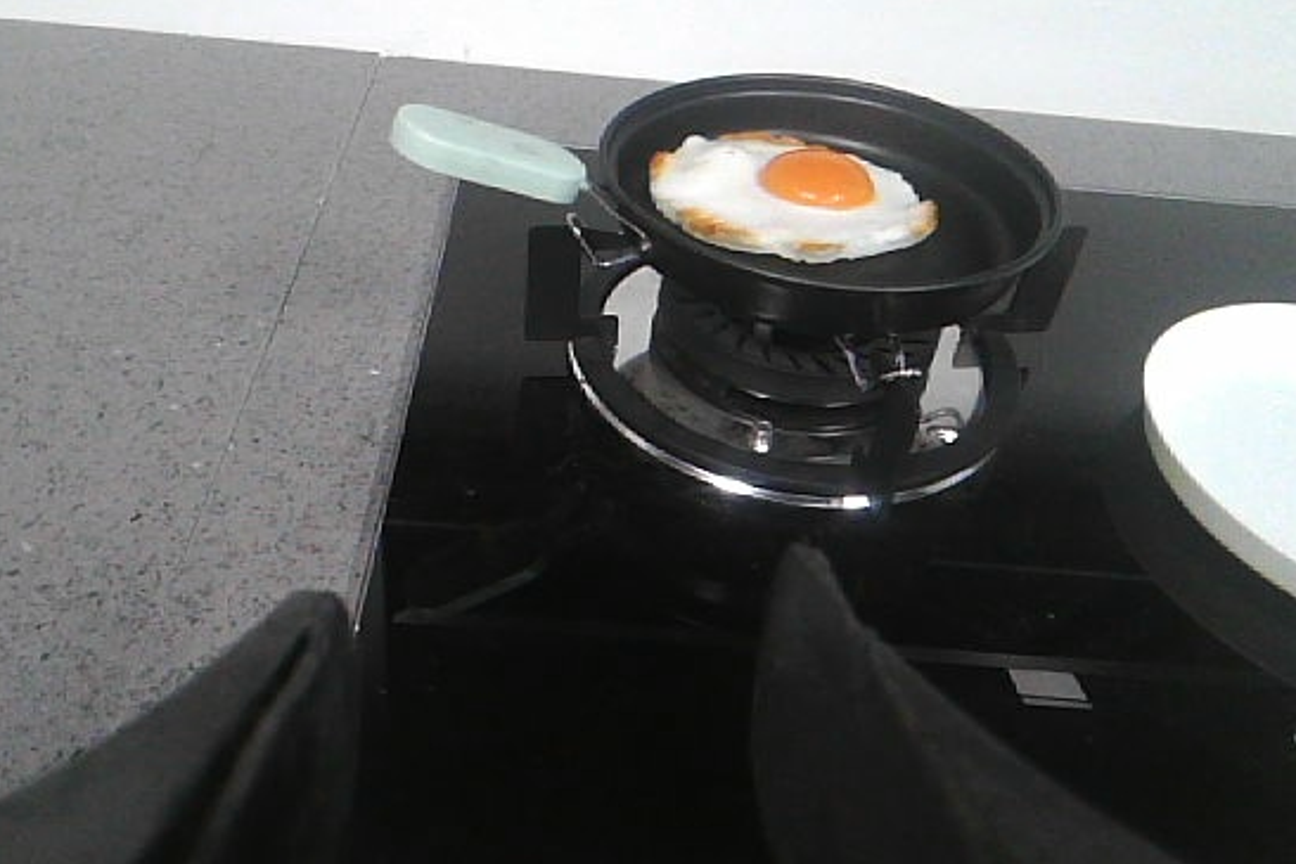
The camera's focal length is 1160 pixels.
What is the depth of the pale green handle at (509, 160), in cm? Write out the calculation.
Physical size ≈ 6.3 cm
Endpoints: (392, 126), (585, 182)
Size in the image = √((585 − 392)² + (182 − 126)²) = 201 px
Depth = focal length × physical size / size in the image = 1160 × 6.3 / 201 = 36.4 cm
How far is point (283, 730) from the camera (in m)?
0.095
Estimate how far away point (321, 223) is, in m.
0.526
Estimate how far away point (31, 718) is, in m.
0.322
